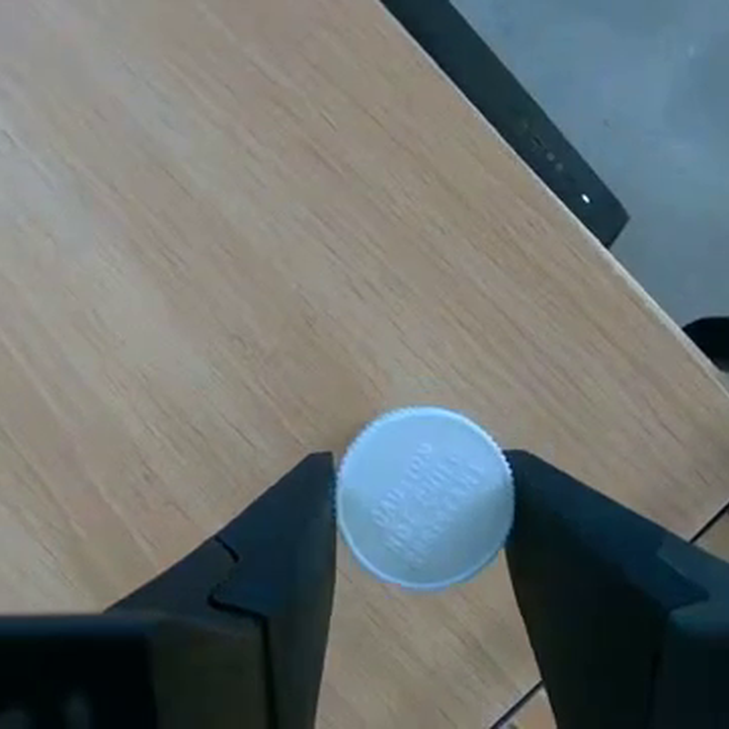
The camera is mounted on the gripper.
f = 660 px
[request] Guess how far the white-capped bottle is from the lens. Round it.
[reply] approximately 9 centimeters
